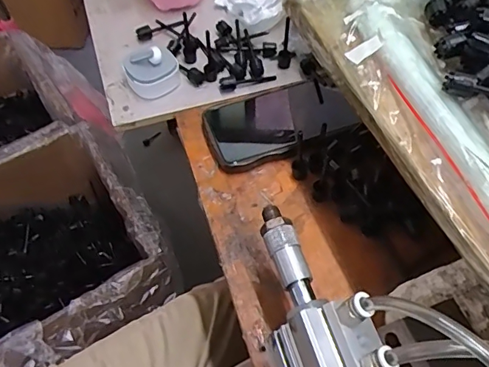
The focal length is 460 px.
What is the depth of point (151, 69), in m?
0.460
